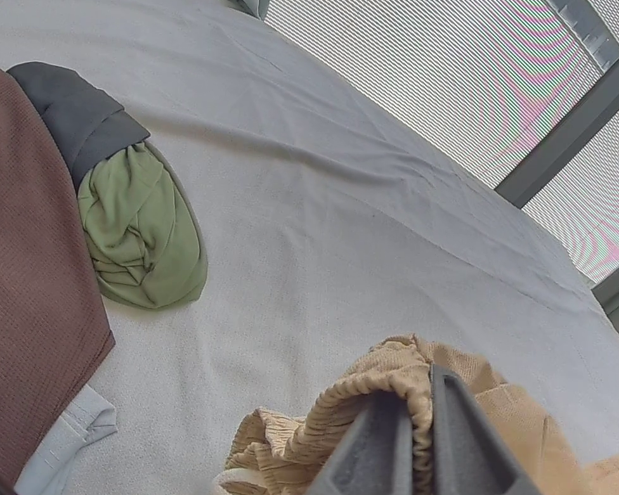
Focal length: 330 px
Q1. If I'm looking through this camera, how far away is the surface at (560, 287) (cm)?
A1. 81.7 cm, roughly.

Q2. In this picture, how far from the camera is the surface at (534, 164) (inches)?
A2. Looks like 46.7 in.

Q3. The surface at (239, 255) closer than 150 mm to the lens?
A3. nope

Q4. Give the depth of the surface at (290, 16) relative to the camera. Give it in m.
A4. Approximately 0.980 m.

